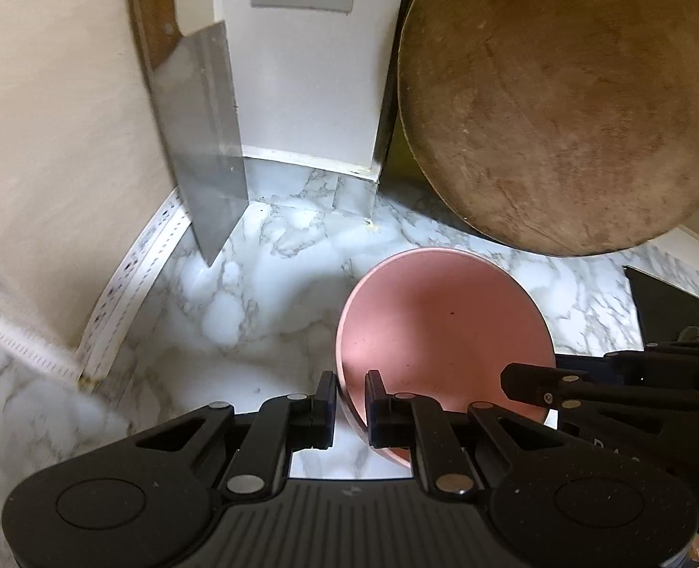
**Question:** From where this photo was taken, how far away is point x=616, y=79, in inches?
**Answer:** 7.3 in

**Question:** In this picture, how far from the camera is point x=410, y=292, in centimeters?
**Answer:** 19.1 cm

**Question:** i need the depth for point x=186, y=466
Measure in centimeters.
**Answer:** 6.1 cm

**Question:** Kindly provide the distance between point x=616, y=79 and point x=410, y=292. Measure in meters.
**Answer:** 0.243 m

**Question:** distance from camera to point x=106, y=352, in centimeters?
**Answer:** 19.3 cm

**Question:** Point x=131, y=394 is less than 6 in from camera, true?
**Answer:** No

